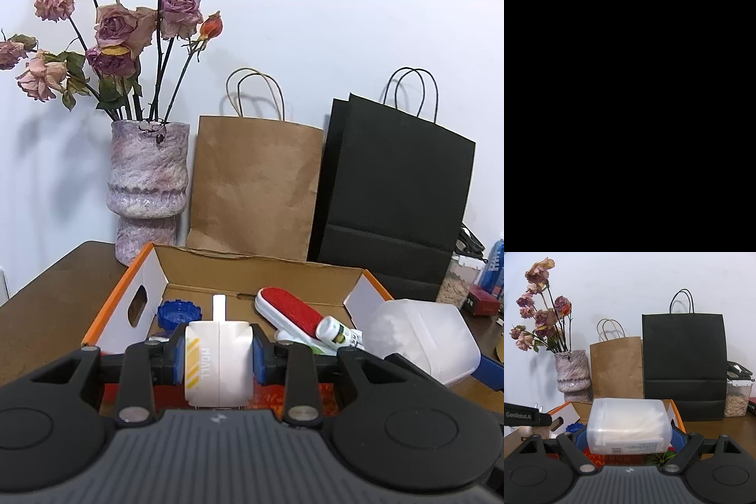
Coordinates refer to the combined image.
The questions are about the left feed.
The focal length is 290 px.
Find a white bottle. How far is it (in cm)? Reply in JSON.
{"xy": [336, 334], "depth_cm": 28.3}
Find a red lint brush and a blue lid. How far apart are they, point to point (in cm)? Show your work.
Red lint brush: at (291, 314), depth ≈ 34.5 cm
Blue lid: at (179, 312), depth ≈ 33.9 cm
Offset in the image plane ≈ 13.7 cm
Depth offset = 34.5 - 33.9 = 0.6 cm
Total distance = √(offset in the image plane² + depth offset²) = √(13.7² + 0.6²) = 13.7 cm
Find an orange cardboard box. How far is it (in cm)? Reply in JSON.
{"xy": [113, 310], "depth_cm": 25.4}
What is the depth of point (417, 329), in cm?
13.4
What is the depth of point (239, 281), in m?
0.420
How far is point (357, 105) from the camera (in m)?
0.336
